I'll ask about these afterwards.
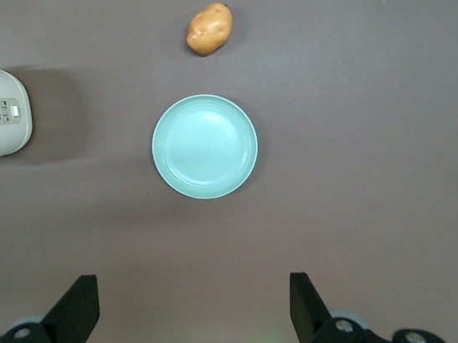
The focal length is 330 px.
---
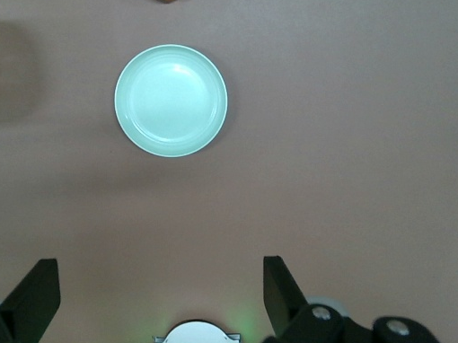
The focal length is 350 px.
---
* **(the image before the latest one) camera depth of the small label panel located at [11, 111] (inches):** 21.4
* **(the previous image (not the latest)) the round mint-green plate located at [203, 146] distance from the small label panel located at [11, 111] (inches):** 13.3
